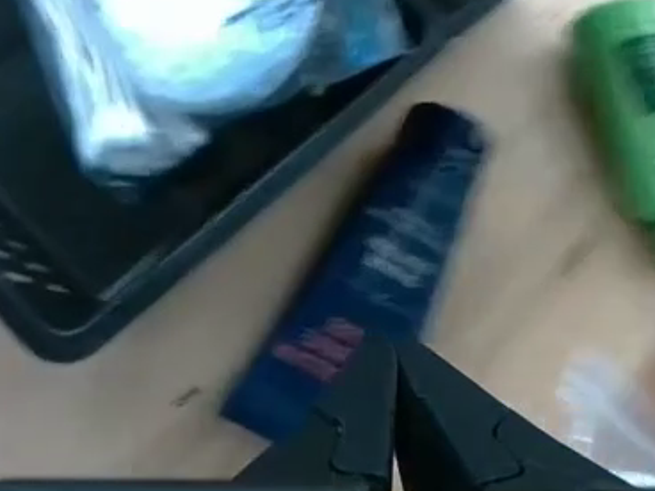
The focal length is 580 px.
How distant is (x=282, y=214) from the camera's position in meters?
0.181

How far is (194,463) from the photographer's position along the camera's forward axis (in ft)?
0.494

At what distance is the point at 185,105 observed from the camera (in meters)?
0.134

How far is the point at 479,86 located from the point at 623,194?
0.230 ft

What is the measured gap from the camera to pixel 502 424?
6.9cm

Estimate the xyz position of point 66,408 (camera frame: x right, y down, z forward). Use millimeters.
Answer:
(-67, 42, 147)

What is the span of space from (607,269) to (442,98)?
0.286 ft

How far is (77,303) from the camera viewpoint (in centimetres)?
12.0

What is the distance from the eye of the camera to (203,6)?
13.1 cm

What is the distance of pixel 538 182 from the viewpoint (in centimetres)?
21.3

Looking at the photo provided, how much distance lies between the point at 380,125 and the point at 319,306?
7.4 centimetres

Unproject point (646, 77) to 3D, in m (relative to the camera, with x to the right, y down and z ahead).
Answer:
(0.115, -0.060, 0.207)

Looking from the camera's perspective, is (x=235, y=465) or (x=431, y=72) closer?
(x=235, y=465)

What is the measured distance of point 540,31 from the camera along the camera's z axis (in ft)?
0.781

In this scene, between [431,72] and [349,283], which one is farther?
[431,72]

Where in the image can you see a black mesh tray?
(29, 281)
